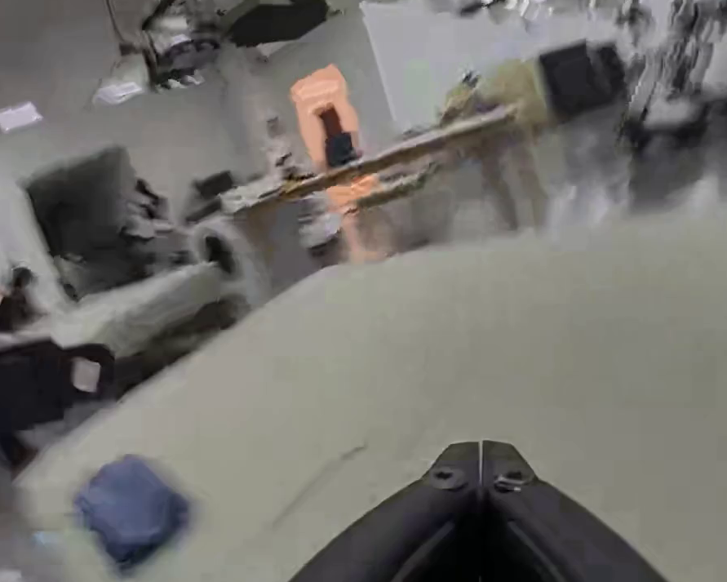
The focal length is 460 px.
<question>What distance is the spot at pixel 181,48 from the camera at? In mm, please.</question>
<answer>approximately 6769 mm</answer>
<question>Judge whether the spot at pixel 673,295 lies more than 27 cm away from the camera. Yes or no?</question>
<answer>yes</answer>
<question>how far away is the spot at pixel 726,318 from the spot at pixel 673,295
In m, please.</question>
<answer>approximately 0.117 m</answer>
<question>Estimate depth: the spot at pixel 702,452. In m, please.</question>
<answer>approximately 0.339 m</answer>
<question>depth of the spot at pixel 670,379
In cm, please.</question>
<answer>approximately 44.5 cm</answer>
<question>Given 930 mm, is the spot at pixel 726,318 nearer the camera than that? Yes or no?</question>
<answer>yes</answer>
